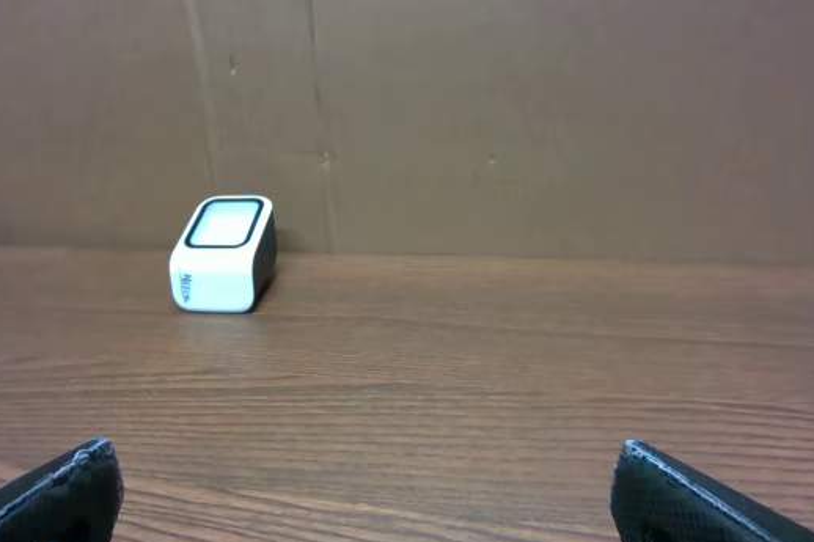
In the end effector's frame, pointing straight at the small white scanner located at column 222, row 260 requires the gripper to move down.
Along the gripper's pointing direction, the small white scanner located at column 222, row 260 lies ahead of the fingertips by 0.399 meters.
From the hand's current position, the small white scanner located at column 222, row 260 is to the left.
